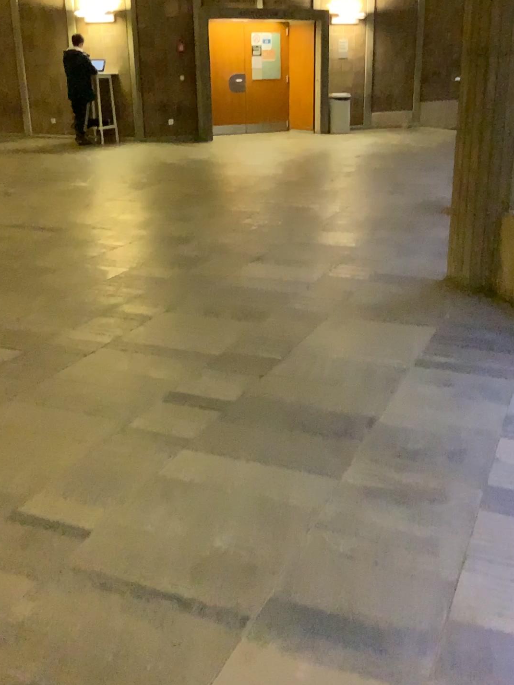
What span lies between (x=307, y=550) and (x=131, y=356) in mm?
1702

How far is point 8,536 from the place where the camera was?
2329 millimetres

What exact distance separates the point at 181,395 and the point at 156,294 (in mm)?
1428

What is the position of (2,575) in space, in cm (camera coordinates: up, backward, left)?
(-64, -215, 70)

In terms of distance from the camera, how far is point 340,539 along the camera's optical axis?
2.29 m

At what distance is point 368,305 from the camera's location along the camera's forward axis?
4.35 meters

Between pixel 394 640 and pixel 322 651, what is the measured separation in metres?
0.18

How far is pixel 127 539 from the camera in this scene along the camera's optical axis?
2.31 m

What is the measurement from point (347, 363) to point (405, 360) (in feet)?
0.91

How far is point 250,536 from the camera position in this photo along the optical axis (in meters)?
2.31

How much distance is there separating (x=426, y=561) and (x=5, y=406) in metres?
1.85

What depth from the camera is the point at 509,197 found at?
4.33 meters

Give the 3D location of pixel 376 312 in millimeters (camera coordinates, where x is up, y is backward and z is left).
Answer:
(164, -4232, -662)

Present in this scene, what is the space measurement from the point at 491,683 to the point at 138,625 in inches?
33.4

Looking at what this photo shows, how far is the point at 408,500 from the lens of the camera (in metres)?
2.48

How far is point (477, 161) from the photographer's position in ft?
14.9

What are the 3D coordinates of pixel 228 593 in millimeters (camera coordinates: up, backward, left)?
(-662, -2062, 74)

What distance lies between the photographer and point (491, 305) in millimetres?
4378
